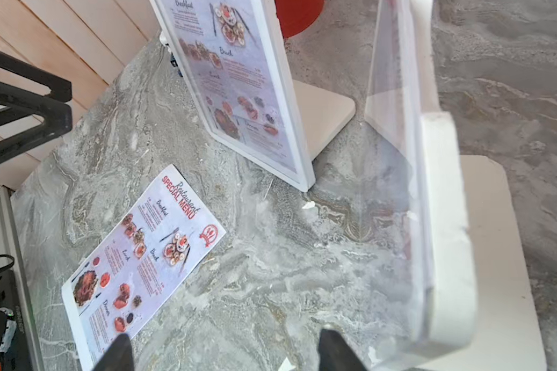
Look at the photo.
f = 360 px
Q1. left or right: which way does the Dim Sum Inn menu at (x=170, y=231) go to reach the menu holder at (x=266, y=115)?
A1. right

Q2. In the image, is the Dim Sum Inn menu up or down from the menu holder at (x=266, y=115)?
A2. down

